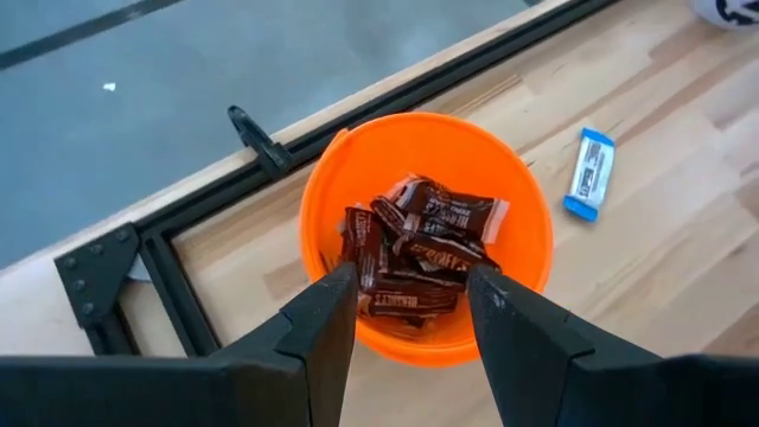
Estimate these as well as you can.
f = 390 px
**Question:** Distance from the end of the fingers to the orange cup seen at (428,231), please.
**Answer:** 16.2 centimetres

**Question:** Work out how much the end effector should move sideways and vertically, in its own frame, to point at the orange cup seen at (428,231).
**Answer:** 2.2 centimetres right / 4.7 centimetres down

